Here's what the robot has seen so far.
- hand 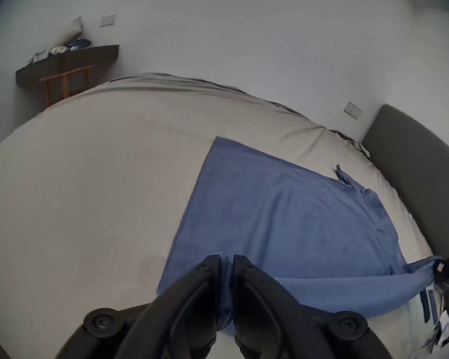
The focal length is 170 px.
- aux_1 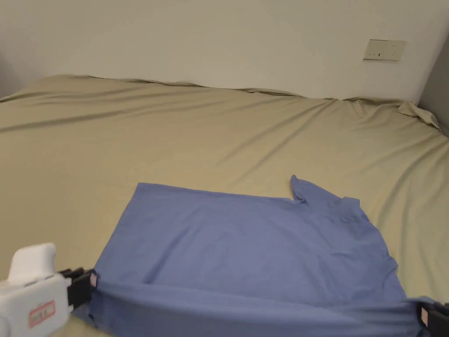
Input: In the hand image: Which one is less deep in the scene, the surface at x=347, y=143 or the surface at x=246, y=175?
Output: the surface at x=246, y=175
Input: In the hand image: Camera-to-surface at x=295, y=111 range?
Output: ~114.1 cm
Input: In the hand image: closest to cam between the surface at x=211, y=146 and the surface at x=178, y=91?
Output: the surface at x=211, y=146
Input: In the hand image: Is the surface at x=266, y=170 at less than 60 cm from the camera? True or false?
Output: true
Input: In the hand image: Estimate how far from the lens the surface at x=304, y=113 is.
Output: ~115.1 cm
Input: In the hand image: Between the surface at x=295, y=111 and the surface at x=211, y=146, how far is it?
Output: ~101.6 cm
